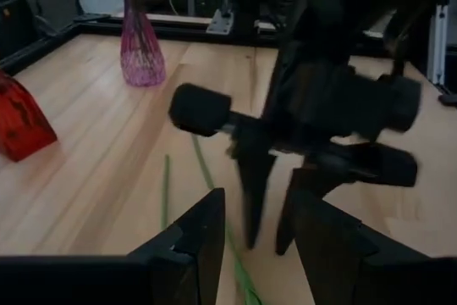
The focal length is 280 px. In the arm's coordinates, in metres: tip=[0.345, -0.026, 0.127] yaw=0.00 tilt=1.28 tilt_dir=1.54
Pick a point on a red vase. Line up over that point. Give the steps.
Red vase: pixel (17, 130)
Where the gripper would land: below the image
Error right in the image ≈ -0.241 m
Error up in the image ≈ 0.175 m
Image right, in the arm's axes = (cos(yaw), sin(yaw)) = (cos(0.00), sin(0.00)) = (1.000, 0.000)
Image up, in the arm's axes = (-sin(yaw), cos(yaw)) = (0.000, 1.000)
Move = error right × image right + error up × image up = -0.241 × (1.000, 0.000) + 0.175 × (0.000, 1.000) = (-0.241, 0.175) m
Goal = tip + move = (0.345, -0.026) + (-0.241, 0.175) = (0.104, 0.149) m
Length of the move = √((-0.241)² + 0.175²) = 0.298 m
Already lined up (within 0.02 m)? 0.298 ≥ 0.02, so no
